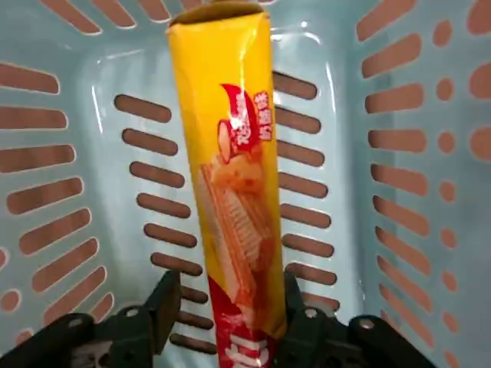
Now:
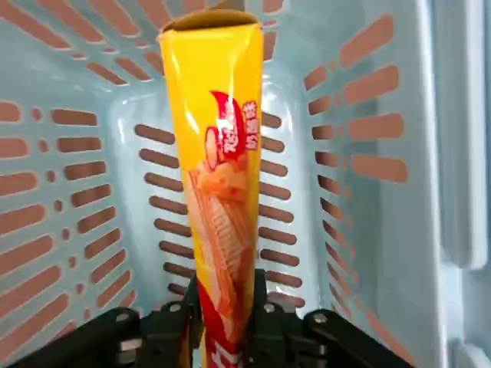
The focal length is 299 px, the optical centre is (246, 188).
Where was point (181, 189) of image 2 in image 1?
[180, 184]
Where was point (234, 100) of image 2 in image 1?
moved
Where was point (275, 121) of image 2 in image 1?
[310, 90]
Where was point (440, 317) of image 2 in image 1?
out of view
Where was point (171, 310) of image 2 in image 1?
on the gripper
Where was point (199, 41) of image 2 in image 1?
moved
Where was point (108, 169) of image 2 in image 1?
[77, 157]
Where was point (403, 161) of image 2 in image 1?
out of view
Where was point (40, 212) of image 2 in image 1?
out of view
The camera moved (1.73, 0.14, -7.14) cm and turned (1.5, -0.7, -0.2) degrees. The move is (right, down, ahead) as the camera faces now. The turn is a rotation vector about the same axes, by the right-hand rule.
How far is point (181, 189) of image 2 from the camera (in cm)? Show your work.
Match in image 1: (180, 184)
Lens distortion: small
Without the rotation = (180, 184) rotated by (-1.5, 0.7, 0.2) degrees = (184, 192)
Parallax in x = 184 - 181 = 3 px, too small to triangulate
Depth ≈ 27.2 cm
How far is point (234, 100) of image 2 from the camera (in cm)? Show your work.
Match in image 1: it moved, so can't triangulate
Depth ≈ 9.3 cm
